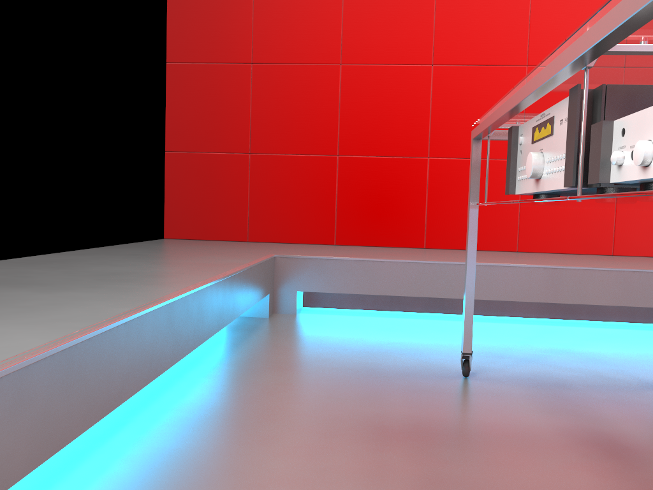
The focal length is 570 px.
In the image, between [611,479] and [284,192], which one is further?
[284,192]

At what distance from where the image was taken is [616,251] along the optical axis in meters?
3.04

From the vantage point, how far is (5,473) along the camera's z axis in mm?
683

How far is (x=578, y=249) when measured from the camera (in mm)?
3056

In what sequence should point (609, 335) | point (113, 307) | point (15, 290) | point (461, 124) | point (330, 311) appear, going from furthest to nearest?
point (461, 124) → point (330, 311) → point (609, 335) → point (15, 290) → point (113, 307)

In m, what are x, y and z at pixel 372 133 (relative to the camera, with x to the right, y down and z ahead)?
(0.26, -0.62, 3.12)

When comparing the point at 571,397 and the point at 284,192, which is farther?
the point at 284,192

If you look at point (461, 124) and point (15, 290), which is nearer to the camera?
point (15, 290)

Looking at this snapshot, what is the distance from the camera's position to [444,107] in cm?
308

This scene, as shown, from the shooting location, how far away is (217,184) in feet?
10.6

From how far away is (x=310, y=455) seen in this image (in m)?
1.04

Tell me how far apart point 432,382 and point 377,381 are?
0.48ft

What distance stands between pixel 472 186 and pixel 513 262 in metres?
1.02

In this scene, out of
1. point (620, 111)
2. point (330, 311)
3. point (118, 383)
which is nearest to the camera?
point (620, 111)

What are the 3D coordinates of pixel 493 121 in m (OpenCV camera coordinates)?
(0.36, -0.27, 1.22)

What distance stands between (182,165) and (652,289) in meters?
2.42

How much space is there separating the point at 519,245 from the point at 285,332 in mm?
1606

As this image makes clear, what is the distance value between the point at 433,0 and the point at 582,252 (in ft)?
5.18

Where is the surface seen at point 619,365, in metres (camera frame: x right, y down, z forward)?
(0.90, 0.37, 1.74)

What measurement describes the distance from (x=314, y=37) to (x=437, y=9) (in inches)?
26.7

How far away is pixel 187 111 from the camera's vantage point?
3.21 m

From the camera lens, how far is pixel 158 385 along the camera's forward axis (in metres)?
1.42

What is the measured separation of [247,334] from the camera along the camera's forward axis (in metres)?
2.00
